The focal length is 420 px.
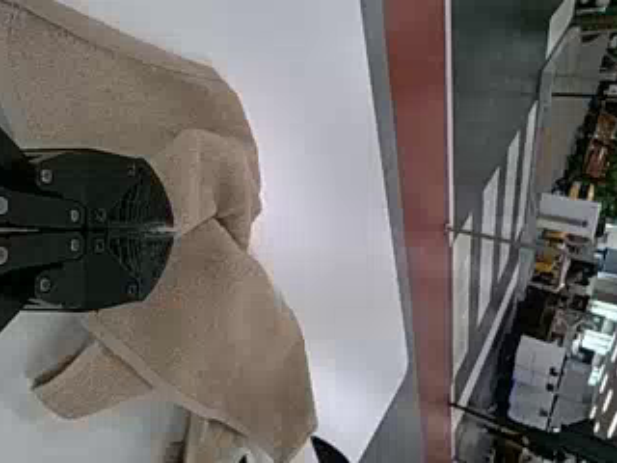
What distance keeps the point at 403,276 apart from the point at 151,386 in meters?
2.830

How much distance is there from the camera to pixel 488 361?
657.3 cm

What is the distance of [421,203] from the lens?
3.007 metres

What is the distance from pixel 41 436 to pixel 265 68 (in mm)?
353

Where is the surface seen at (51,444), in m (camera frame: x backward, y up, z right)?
(-0.307, -0.157, -0.189)

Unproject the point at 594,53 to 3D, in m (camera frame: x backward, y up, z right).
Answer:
(-8.243, 3.594, 5.766)

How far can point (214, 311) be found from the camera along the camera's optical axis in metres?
0.370

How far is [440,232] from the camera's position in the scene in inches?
138.71

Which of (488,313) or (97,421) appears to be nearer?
(97,421)

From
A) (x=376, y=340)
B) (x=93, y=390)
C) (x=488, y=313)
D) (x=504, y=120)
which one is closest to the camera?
(x=93, y=390)

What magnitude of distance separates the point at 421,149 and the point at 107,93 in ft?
8.951

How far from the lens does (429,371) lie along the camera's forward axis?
13.319 feet

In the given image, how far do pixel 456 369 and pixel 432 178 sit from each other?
2.810m

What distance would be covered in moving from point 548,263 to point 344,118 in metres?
8.632

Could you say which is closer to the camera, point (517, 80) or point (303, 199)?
point (303, 199)

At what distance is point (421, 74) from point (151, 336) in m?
2.605

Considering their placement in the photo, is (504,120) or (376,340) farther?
(504,120)

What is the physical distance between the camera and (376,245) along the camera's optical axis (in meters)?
0.676

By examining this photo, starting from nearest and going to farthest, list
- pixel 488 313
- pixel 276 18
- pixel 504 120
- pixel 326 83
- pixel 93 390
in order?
1. pixel 93 390
2. pixel 276 18
3. pixel 326 83
4. pixel 504 120
5. pixel 488 313

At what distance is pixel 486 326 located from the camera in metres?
6.013

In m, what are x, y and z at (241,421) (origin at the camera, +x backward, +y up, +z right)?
(-0.433, -0.197, -0.069)

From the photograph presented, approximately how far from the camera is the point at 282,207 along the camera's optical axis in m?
0.463

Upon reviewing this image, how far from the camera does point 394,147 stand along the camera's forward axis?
2466mm
